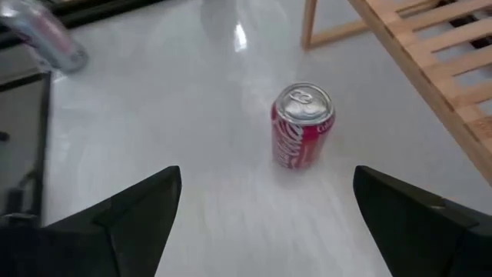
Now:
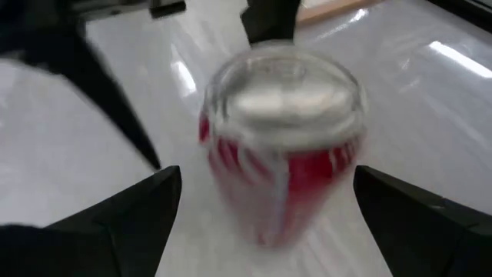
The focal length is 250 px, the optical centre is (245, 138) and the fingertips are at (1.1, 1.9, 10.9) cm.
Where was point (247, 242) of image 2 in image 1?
[281, 165]
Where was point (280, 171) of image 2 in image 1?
[300, 132]
